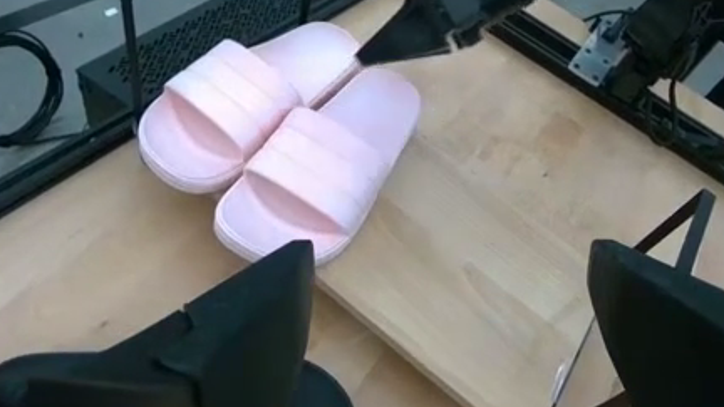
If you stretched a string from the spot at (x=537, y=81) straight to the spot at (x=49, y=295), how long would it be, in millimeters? 639
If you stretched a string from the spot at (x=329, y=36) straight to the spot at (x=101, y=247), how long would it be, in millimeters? 292
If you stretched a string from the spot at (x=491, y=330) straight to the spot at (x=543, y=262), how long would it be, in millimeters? 98
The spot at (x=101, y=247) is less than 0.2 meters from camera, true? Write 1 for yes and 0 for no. 0
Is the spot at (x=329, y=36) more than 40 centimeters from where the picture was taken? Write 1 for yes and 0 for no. 1
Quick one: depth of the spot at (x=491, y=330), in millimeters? 444
